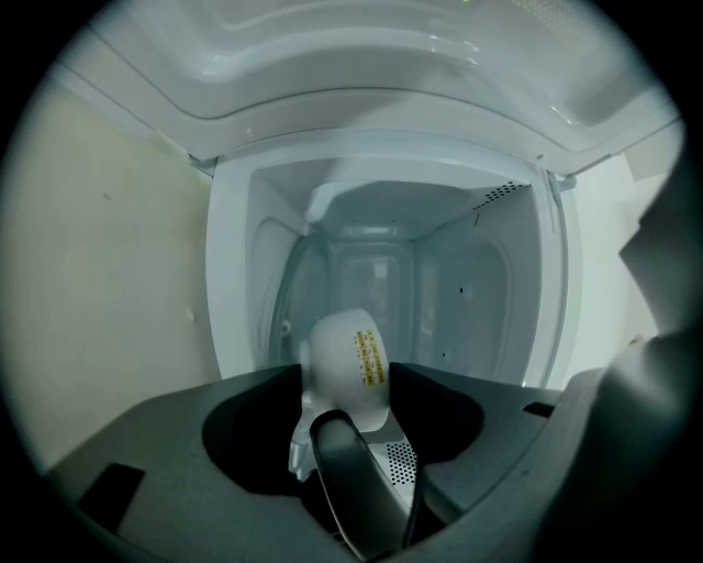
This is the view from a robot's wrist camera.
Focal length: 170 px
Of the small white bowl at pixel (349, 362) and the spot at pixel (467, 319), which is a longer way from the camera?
The spot at pixel (467, 319) is farther.
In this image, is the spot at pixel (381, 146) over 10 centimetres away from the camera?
No.
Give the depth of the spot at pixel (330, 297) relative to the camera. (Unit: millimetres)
Its depth is about 285 millimetres.
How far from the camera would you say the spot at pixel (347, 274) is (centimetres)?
Roughly 33.0 centimetres.
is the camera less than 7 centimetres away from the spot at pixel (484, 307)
No.
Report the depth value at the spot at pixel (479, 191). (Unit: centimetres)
Roughly 9.3 centimetres from the viewpoint.
